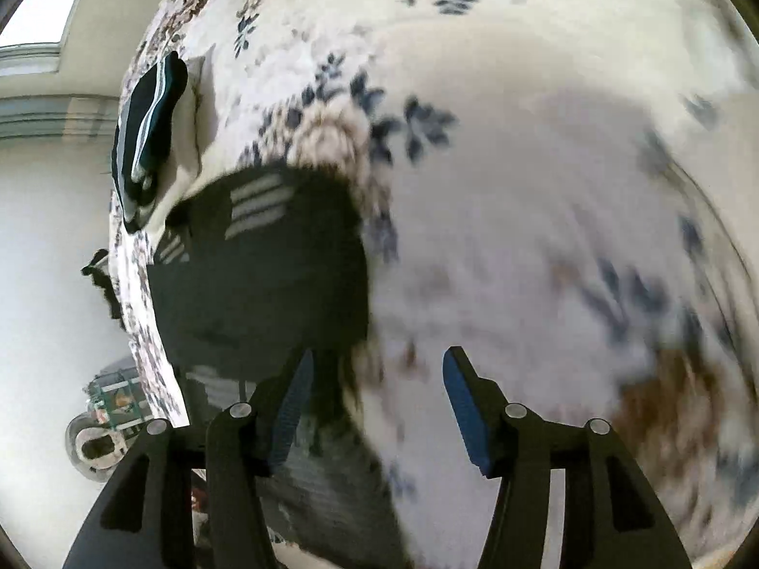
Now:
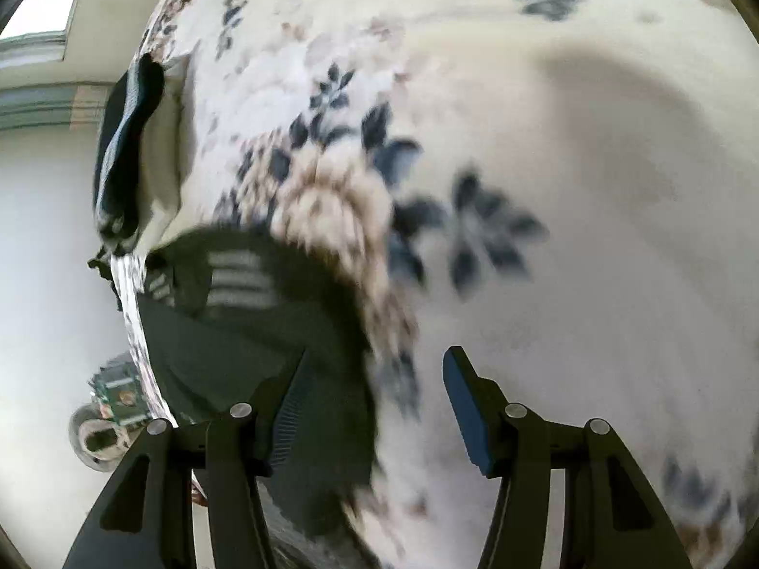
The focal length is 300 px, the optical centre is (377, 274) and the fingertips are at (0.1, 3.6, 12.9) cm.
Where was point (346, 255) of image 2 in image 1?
[342, 163]
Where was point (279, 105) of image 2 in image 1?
[292, 82]
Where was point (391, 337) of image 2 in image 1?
[374, 205]
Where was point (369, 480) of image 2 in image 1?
[366, 343]
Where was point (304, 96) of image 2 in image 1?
[311, 74]
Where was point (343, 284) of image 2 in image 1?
[340, 182]
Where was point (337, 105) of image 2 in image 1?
[334, 76]
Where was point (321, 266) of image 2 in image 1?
[325, 175]
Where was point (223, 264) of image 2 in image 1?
[245, 197]
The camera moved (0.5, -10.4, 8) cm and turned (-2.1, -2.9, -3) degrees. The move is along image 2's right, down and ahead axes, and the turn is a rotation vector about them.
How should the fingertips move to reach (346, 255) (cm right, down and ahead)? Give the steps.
In image 1: (342, 163)
Lens distortion: too large to triangulate
Depth by eye ≈ 17.7 cm
Right of the camera = (x - centre x) * depth / focal length = (346 - 377) * 17.7 / 300 = -1.8 cm
Down from the camera = (y - centre y) * depth / focal length = (255 - 274) * 17.7 / 300 = -1.1 cm
From the fingertips = (right, down, depth) - fingertips = (-1.8, -1.1, 17.7) - (0.1, 3.6, 12.9) = (-1.9, -4.7, 4.8) cm
If I closed now, would that point be between the fingertips? no
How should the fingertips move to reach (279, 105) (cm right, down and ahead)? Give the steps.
In image 1: (292, 82)
Lens distortion: too large to triangulate
Depth by eye ≈ 19.4 cm
Right of the camera ≈ -7.5 cm
Down from the camera ≈ -13.0 cm
From the fingertips = (right, down, depth) - fingertips = (-7.5, -13.0, 19.4) - (0.1, 3.6, 12.9) = (-7.6, -16.6, 6.5) cm
If I closed now, would that point be between the fingertips? no
